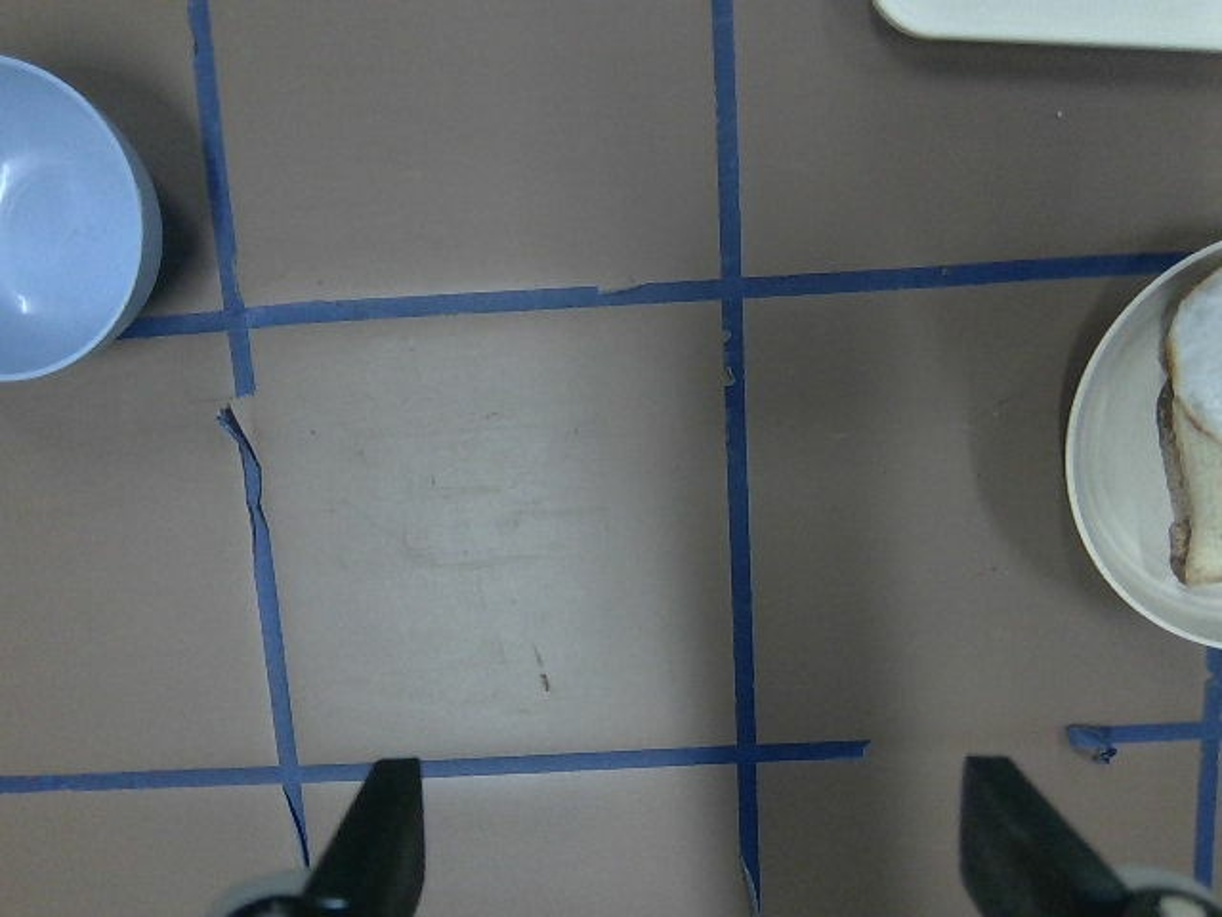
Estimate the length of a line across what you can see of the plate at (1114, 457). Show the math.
Actual size: about 15.1 cm
Edges: (1143, 291), (1143, 614)
Size in the image = 614 - 291 = 323 px
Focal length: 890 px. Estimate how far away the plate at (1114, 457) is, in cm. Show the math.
Distance = focal length * actual size / size in the image = 890 * 15.1 / 323 = 41.6 cm
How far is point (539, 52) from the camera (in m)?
0.408
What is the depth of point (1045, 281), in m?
0.422
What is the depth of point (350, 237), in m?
0.423
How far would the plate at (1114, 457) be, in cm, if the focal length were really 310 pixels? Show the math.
Distance = focal length * actual size / size in the image = 310 * 15.1 / 323 = 14.5 cm
